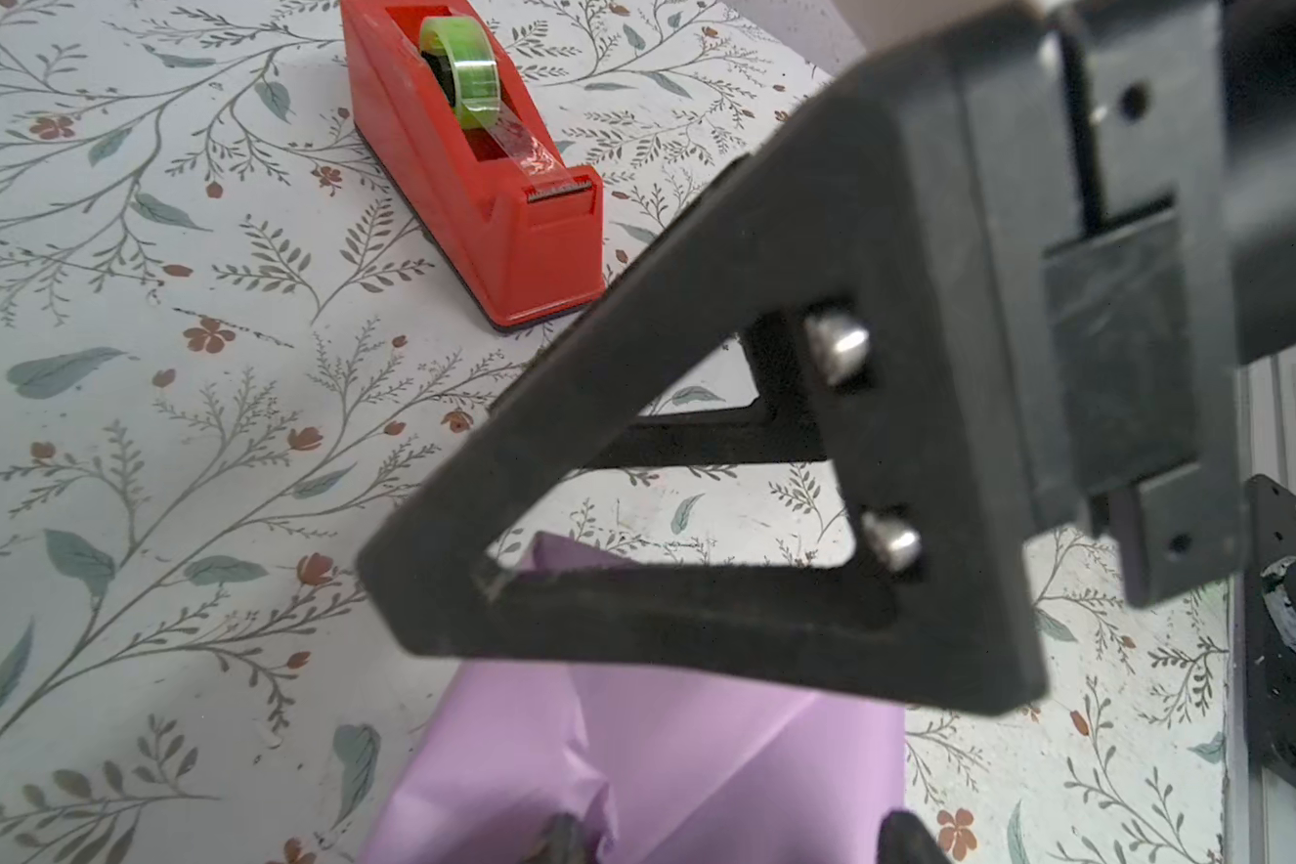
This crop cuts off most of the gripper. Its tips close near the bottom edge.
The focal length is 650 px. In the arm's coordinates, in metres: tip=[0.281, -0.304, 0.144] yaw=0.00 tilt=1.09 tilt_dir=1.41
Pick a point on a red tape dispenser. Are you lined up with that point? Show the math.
Red tape dispenser: pixel (512, 209)
Going straight down, the gripper lands at: (720, 860)
Offset right in the image ≈ -0.070 m
Offset up in the image ≈ 0.226 m
Image right, in the arm's axes = (cos(yaw), sin(yaw)) = (cos(0.00), sin(0.00)) = (1.000, 0.000)
Image up, in the arm's axes = (-sin(yaw), cos(yaw)) = (0.000, 1.000)
Move = offset right × image right + offset up × image up = -0.070 × (1.000, 0.000) + 0.226 × (0.000, 1.000) = (-0.070, 0.226) m
New position = tip + move = (0.281, -0.304) + (-0.070, 0.226) = (0.211, -0.078) m
Distance to move = √((-0.070)² + 0.226²) = 0.237 m
Lined up (within 0.02 m)? 0.237 ≥ 0.02, so no
